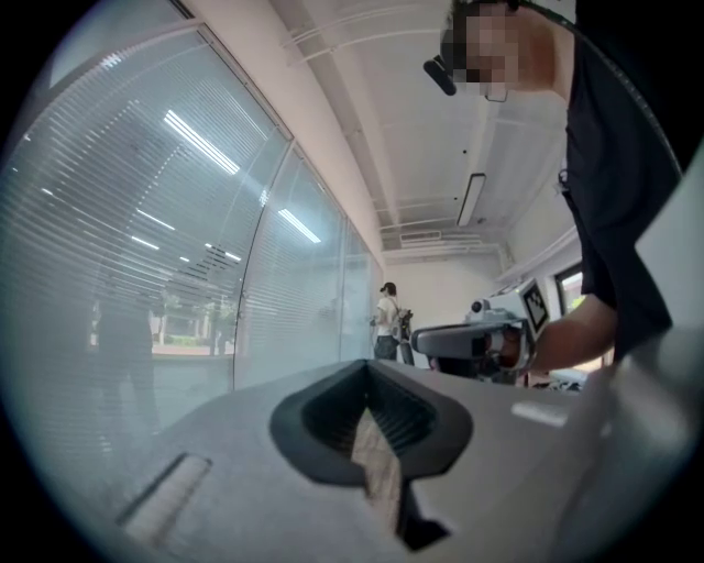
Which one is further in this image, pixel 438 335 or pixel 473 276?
pixel 473 276

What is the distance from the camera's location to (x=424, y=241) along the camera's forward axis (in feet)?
10.914

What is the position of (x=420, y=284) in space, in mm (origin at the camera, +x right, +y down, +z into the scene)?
(1414, 108, 3473)

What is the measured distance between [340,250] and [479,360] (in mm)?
1568

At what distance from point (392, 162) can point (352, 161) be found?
0.634m

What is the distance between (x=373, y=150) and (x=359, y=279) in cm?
189.8

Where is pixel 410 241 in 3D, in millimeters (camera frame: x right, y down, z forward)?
(1173, -813, 3395)

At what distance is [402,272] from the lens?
3.694 meters

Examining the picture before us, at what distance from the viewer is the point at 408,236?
3401 mm

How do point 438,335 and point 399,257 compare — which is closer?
point 438,335

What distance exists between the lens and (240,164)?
61.2cm

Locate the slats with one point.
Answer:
(132, 219)

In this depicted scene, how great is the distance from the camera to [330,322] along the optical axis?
1392 mm

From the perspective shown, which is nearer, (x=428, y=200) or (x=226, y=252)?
(x=226, y=252)

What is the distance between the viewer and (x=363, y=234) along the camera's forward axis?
2.411 meters

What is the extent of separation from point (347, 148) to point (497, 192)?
2621 millimetres

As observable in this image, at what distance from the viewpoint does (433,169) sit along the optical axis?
2249mm

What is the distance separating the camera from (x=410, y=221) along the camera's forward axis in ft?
11.336
